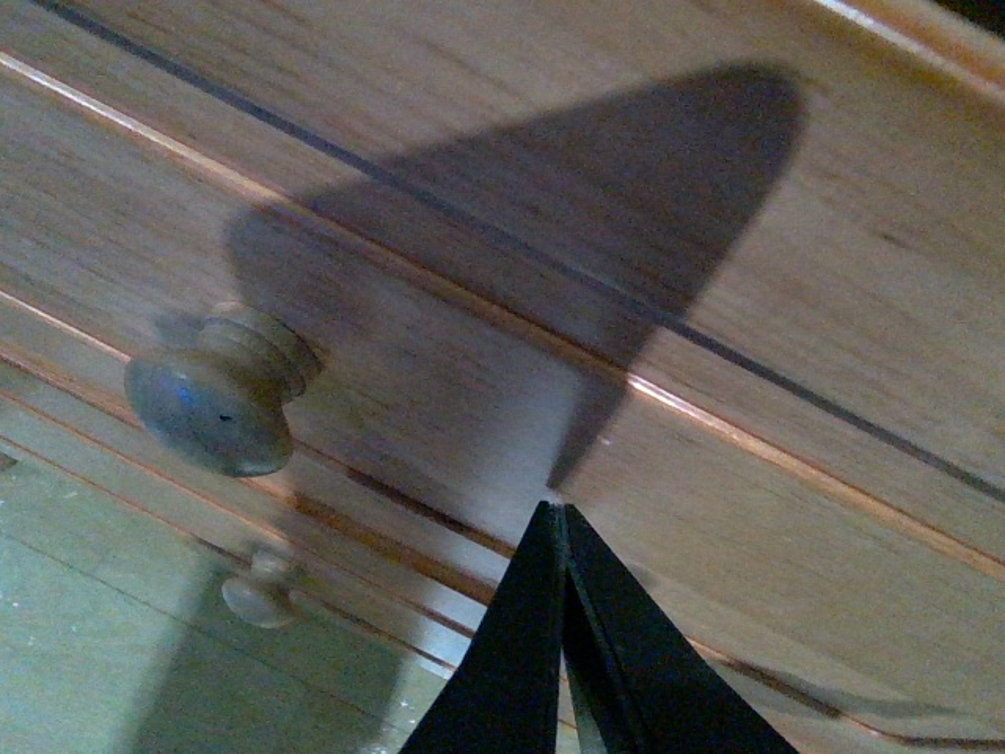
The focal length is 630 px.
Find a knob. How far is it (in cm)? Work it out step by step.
Location: (211, 399)
Opposite edges: (143, 354), (282, 409)
Span in the image = √((282 − 143)² + (409 − 354)²) = 149 px
True span ≈ 2.0 cm
Depth = focal length × true span ÷ span in the image = 630 × 2.0 ÷ 149 = 8.5 cm
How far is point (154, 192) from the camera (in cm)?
7.5
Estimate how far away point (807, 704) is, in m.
0.14
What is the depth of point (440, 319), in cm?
7.6
